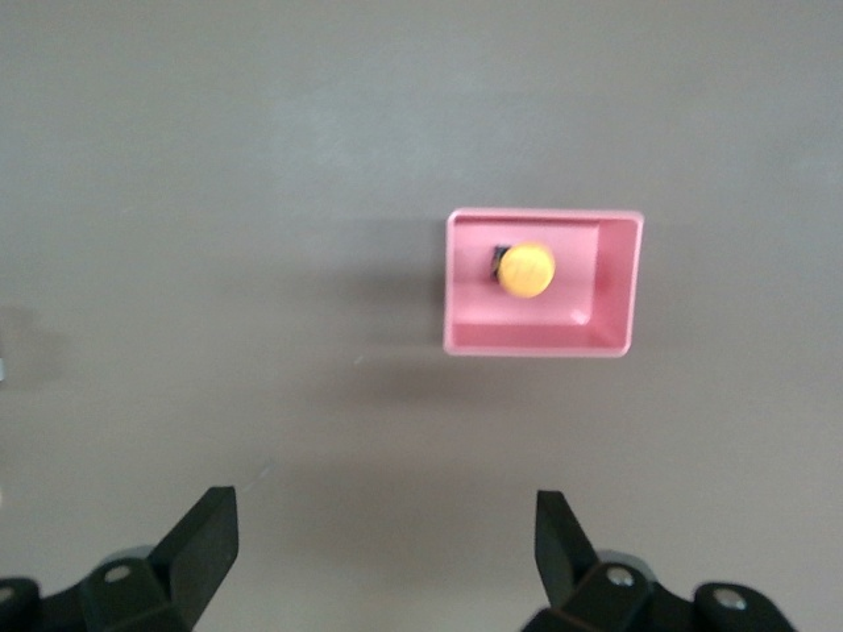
The distance between the lens and the pink tray at column 581, row 316 is 18.2 inches.
Measured across, the yellow cap at column 524, row 266 comes to 1.6 inches.
The estimated depth of the yellow cap at column 524, row 266 from the camera is 14.5 inches.
